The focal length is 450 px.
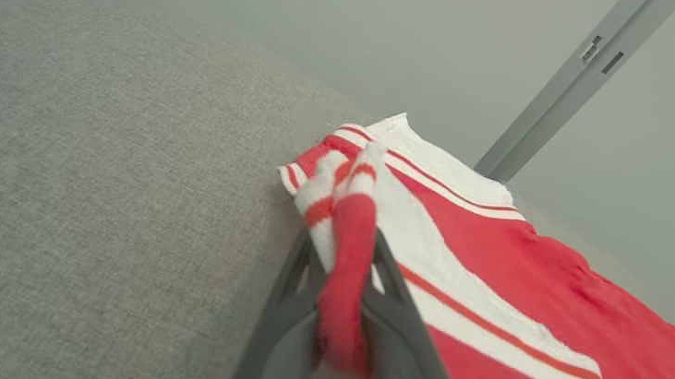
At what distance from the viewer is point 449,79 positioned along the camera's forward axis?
0.701m

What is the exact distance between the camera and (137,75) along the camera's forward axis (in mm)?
262

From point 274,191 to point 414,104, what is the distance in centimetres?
52.9

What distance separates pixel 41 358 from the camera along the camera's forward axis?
5.20 inches

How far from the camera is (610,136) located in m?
0.725

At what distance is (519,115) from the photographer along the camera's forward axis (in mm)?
721

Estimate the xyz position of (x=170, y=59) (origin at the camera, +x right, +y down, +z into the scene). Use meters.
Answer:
(-0.109, -0.085, 0.294)

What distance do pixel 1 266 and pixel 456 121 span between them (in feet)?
2.226

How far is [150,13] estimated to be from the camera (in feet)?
1.098

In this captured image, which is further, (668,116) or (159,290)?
(668,116)

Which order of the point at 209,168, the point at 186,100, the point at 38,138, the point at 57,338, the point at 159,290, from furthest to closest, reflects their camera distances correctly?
the point at 186,100 > the point at 209,168 > the point at 38,138 > the point at 159,290 > the point at 57,338

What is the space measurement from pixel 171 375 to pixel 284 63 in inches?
11.52

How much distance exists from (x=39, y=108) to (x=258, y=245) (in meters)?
0.121

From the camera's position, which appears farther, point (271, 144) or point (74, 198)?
point (271, 144)

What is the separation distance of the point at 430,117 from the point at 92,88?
0.579m

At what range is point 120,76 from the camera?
0.253 meters

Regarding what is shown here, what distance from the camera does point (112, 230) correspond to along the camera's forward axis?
17.6cm

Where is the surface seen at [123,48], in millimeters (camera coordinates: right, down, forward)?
(-132, -87, 277)

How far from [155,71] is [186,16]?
0.118 metres

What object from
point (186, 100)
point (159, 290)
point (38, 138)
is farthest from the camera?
point (186, 100)

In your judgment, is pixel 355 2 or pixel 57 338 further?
pixel 355 2

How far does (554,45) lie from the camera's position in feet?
2.164

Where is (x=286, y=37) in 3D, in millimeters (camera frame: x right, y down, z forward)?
(-77, -231, 694)
